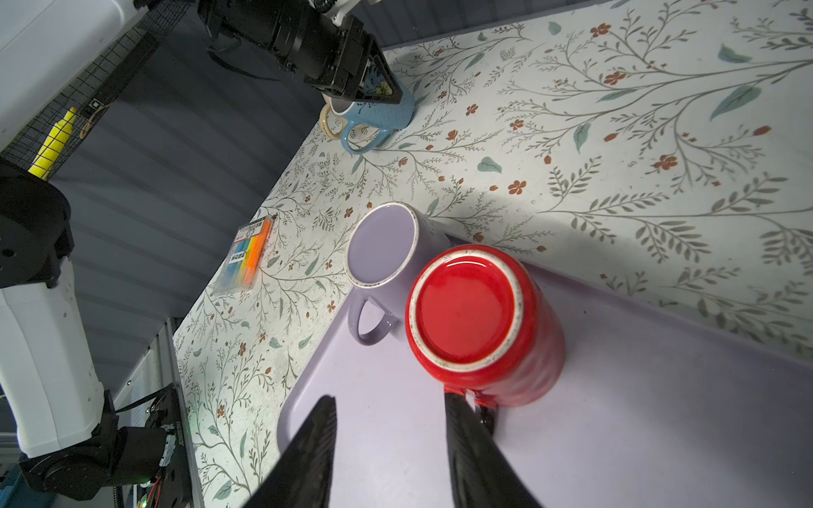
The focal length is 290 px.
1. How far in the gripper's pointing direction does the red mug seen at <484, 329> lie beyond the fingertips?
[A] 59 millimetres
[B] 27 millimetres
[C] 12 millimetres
A
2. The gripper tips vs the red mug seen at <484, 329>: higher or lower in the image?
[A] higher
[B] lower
B
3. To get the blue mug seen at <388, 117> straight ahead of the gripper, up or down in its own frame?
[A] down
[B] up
B
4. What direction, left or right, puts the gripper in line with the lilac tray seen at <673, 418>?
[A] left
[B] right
B
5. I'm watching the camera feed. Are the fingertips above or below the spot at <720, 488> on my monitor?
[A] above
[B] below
A
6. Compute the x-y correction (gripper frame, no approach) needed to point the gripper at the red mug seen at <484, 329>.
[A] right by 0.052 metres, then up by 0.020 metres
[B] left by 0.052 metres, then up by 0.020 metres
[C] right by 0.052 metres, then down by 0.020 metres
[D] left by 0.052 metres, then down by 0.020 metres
C
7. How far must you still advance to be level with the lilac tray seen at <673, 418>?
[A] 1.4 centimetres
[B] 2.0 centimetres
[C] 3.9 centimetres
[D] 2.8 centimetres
C
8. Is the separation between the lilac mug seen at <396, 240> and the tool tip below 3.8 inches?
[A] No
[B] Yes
A
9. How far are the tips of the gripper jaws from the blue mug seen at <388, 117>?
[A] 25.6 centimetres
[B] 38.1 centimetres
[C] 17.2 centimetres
B
